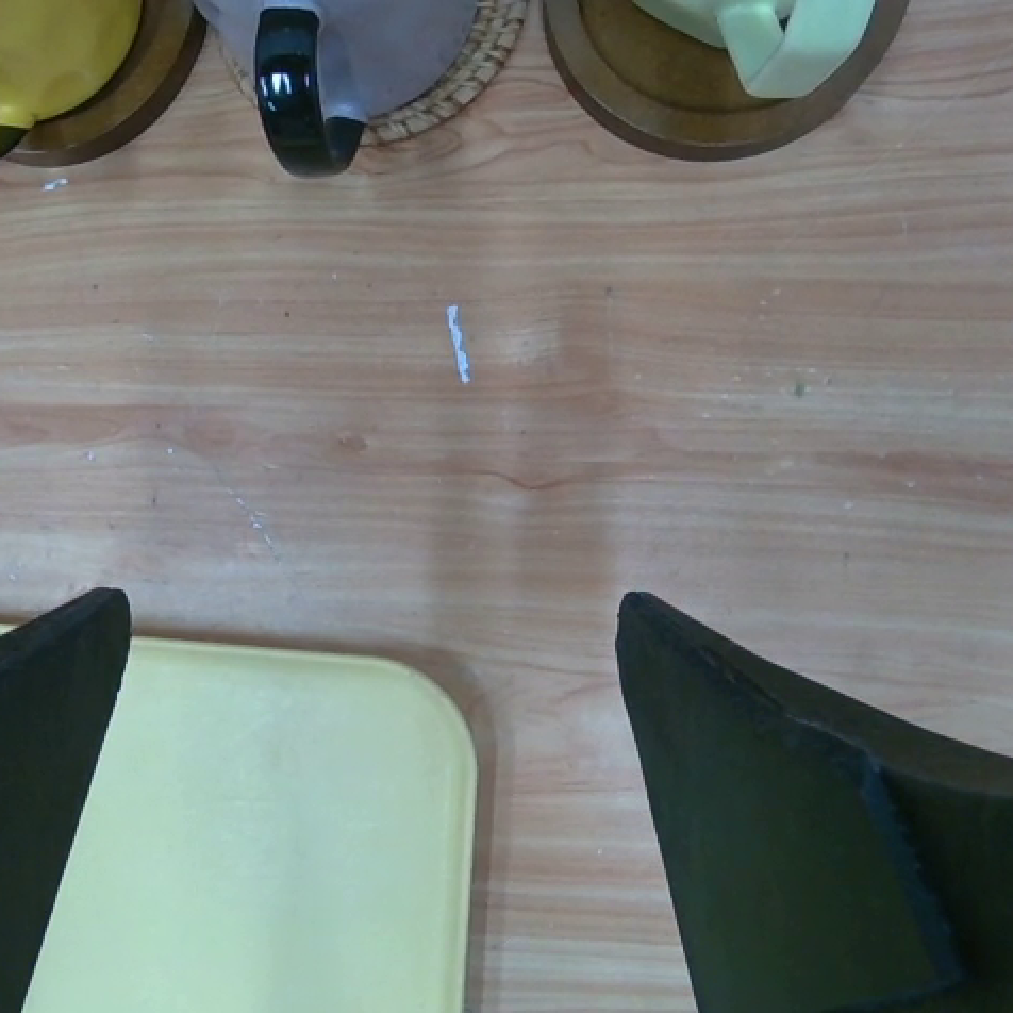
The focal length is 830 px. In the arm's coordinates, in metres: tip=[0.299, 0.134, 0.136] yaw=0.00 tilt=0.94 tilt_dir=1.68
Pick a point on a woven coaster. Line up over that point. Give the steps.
Woven coaster: at (475, 69)
Spot straight below the gripper: (436, 589)
Error right in the picture ≈ 0.014 m
Error up in the picture ≈ 0.170 m
Picture right, in the arm's axes = (cos(yaw), sin(yaw)) = (cos(0.00), sin(0.00)) = (1.000, 0.000)
Picture up, in the arm's axes = (-sin(yaw), cos(yaw)) = (0.000, 1.000)
Move = error right · picture right + error up · picture up = 0.014 · (1.000, 0.000) + 0.170 · (0.000, 1.000) = (0.014, 0.170) m
Target = tip + move = (0.299, 0.134) + (0.014, 0.170) = (0.313, 0.304) m
Distance to move = √(0.014² + 0.170²) = 0.171 m
Already lined up (within 0.02 m)? 0.171 ≥ 0.02, so no
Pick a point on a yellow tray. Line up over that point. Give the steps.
Yellow tray: at (271, 867)
Spot straight below the gripper: (436, 589)
Error right in the picture ≈ -0.054 m
Error up in the picture ≈ -0.092 m
Picture right, in the arm's axes = (cos(yaw), sin(yaw)) = (cos(0.00), sin(0.00)) = (1.000, 0.000)
Picture up, in the arm's axes = (-sin(yaw), cos(yaw)) = (0.000, 1.000)
Move = error right · picture right + error up · picture up = -0.054 · (1.000, 0.000) + (-0.092) · (0.000, 1.000) = (-0.054, -0.092) m
Target = tip + move = (0.299, 0.134) + (-0.054, -0.092) = (0.245, 0.042) m
Distance to move = √((-0.054)² + (-0.092)²) = 0.107 m
Already lined up (within 0.02 m)? 0.107 ≥ 0.02, so no
